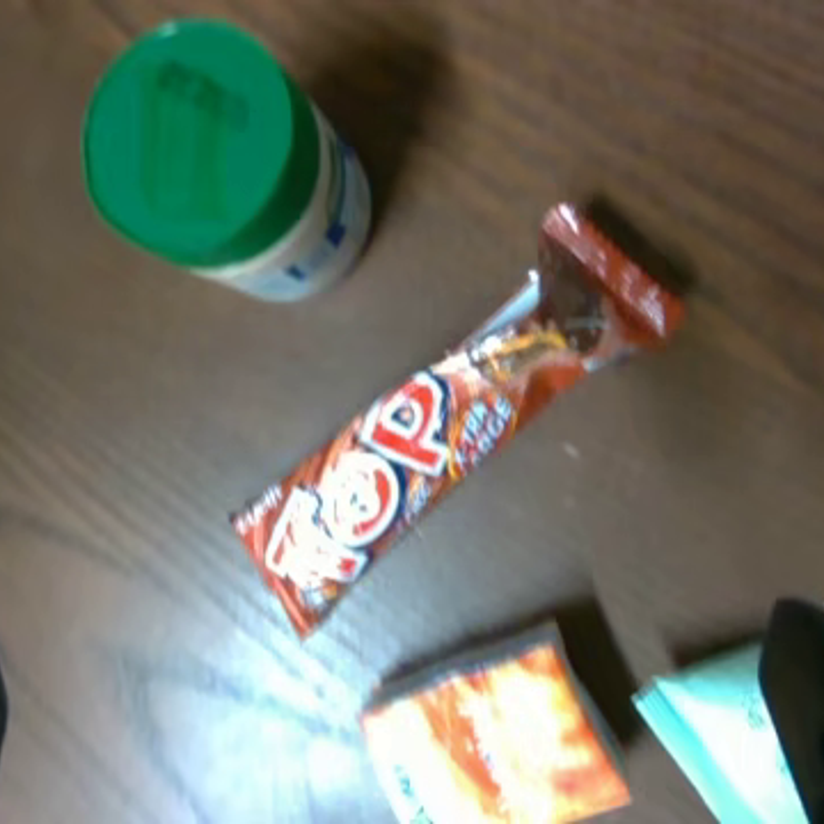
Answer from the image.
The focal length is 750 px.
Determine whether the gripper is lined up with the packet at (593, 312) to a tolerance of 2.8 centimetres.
Nope
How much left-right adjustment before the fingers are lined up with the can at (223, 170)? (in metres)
Left: 0.039 metres
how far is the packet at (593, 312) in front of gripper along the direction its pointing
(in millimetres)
Approximately 144 millimetres
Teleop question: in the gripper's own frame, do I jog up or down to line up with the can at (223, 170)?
Up
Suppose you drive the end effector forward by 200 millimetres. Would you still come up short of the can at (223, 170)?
Nope
